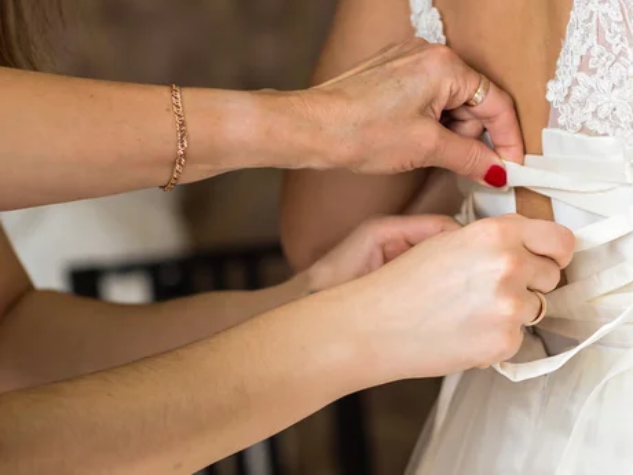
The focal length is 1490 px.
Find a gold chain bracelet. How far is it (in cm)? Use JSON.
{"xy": [179, 141], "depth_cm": 85.6}
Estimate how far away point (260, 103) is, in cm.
86.4
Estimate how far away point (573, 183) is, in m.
0.862
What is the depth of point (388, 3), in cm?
100.7
